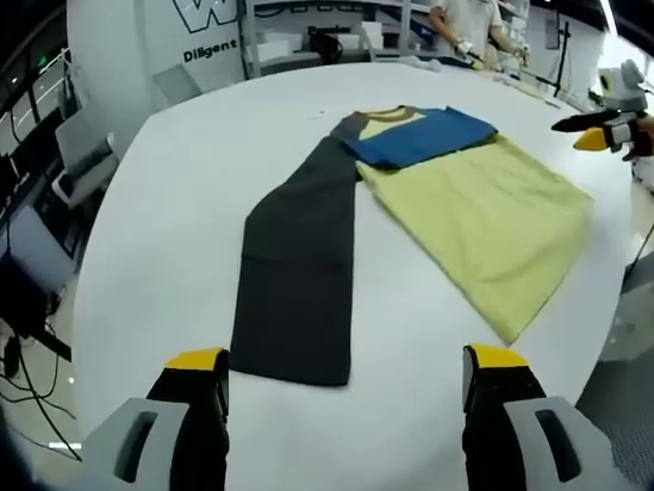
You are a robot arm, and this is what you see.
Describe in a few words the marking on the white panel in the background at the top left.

Black lettering, including the word "Diligent"

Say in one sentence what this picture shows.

A gripper's view of a long-sleeved garment in yellow, blue and dark grey, partly folded on a white table, with a person and equipment in the background.

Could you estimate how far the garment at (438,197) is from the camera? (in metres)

0.270 meters

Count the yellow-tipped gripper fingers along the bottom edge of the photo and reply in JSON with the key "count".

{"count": 2}

